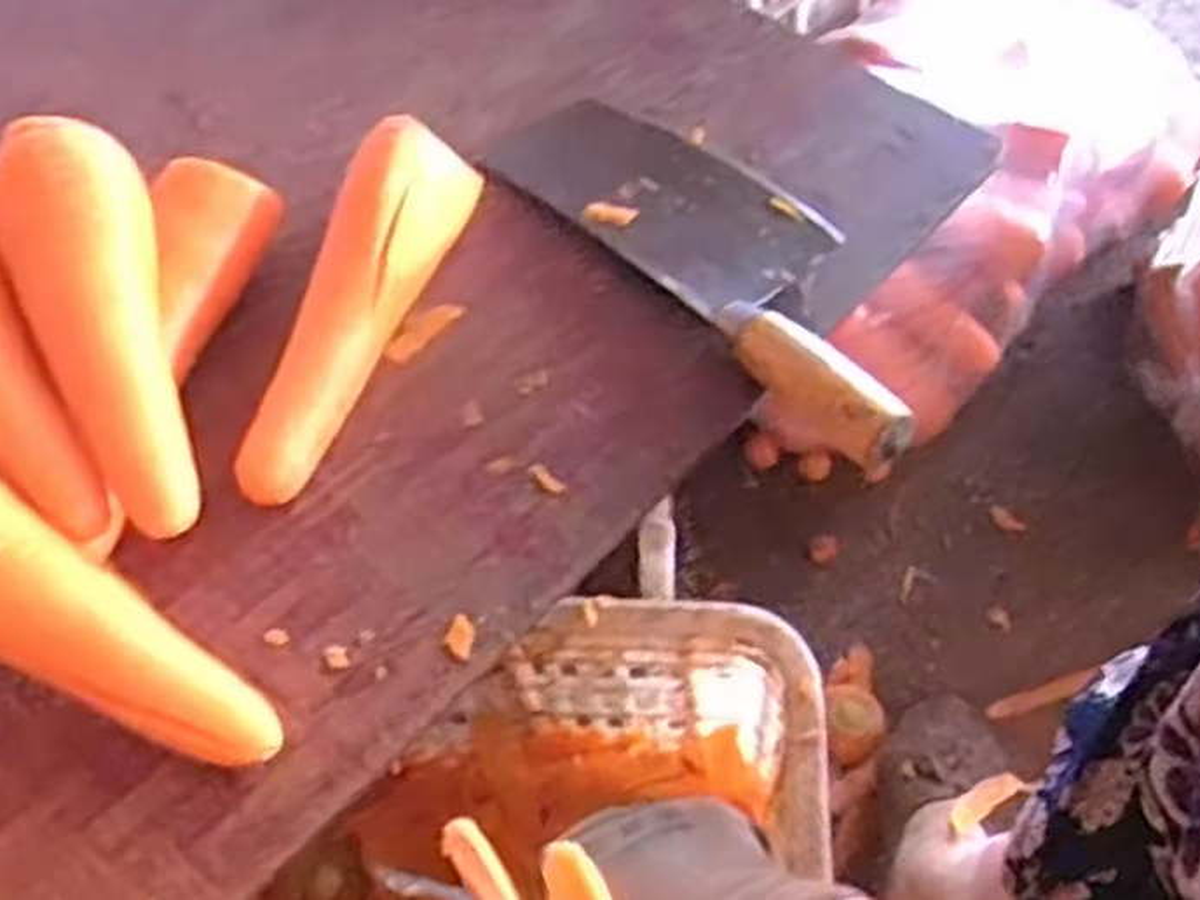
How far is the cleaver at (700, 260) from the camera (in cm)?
58.7
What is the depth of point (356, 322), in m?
0.513
